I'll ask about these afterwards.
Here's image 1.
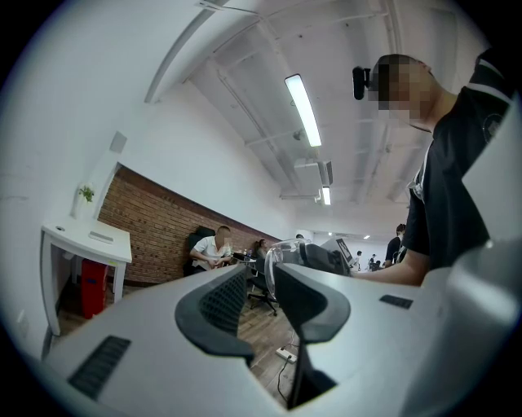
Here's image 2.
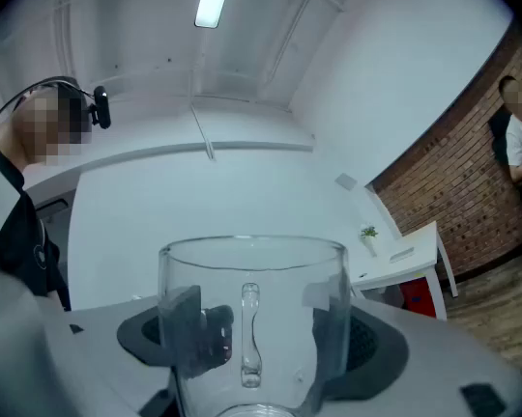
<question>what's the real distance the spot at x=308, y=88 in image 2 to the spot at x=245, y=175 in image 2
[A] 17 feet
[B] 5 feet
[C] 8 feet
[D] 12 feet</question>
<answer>[B]</answer>
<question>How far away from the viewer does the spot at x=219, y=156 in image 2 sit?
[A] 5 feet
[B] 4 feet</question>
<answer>[B]</answer>
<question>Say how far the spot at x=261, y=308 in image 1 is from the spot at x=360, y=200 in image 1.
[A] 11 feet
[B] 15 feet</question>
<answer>[B]</answer>
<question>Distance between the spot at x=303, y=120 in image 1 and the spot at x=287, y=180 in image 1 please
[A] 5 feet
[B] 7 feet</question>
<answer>[B]</answer>
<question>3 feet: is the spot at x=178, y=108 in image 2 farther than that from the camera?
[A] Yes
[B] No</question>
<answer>[A]</answer>
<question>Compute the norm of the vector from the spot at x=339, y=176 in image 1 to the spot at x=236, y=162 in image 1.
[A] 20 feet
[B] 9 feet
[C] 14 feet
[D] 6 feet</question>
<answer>[B]</answer>
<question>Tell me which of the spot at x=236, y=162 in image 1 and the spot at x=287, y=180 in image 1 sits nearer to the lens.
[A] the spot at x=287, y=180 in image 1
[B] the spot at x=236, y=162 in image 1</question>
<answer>[B]</answer>
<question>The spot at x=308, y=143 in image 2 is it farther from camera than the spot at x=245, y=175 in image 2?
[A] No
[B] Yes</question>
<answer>[B]</answer>
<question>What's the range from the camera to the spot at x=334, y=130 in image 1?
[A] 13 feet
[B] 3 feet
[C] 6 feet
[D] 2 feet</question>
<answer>[C]</answer>
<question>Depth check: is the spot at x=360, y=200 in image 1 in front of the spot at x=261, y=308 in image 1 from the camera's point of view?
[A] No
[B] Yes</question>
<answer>[A]</answer>
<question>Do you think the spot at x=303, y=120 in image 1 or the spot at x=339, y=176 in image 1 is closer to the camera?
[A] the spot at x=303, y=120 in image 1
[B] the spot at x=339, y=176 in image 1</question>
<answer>[A]</answer>
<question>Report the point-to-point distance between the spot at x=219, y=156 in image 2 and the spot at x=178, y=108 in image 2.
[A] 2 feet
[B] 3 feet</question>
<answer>[B]</answer>
